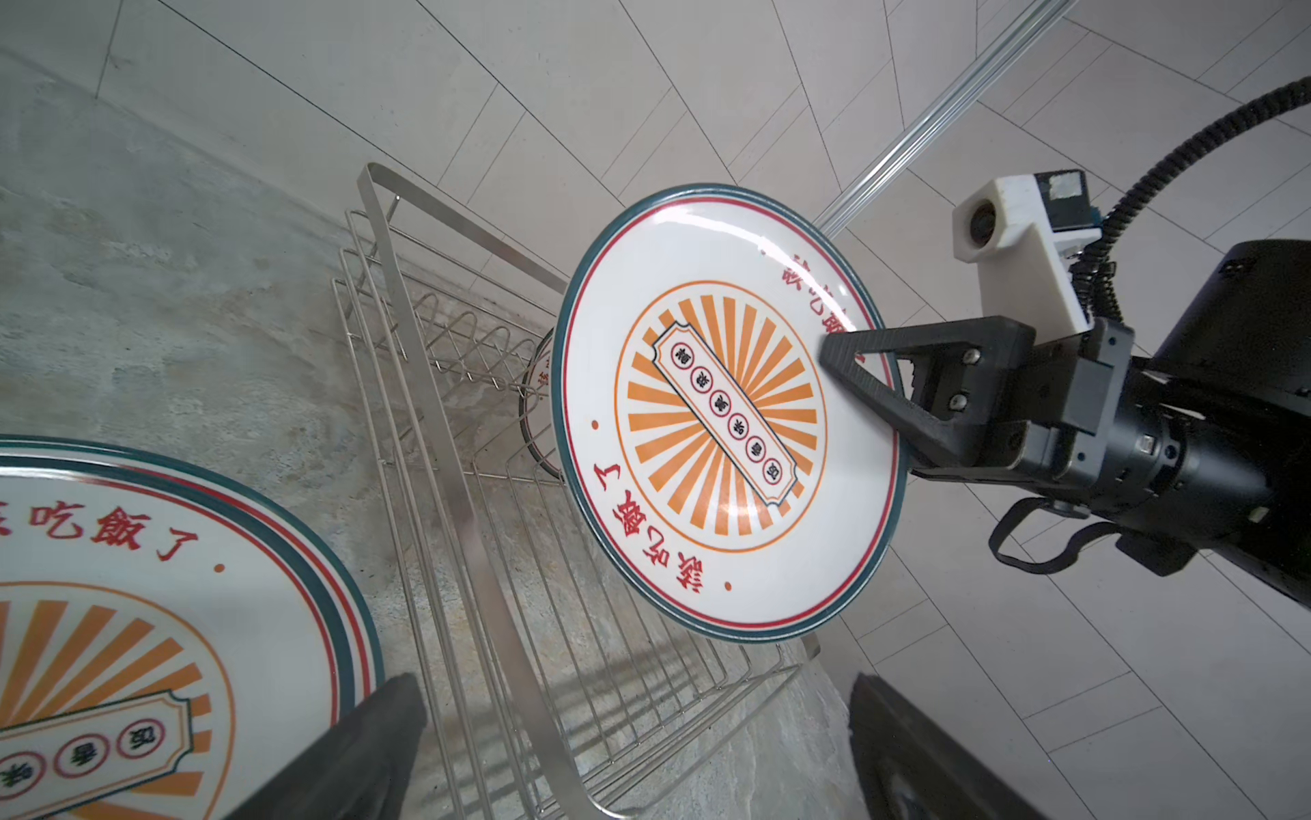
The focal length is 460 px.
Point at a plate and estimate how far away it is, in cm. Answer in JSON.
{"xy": [735, 473], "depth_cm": 20.1}
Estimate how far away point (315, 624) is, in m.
0.202
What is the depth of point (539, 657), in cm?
31.3
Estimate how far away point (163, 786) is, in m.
0.148
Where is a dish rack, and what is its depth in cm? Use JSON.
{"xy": [584, 702], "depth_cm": 31.8}
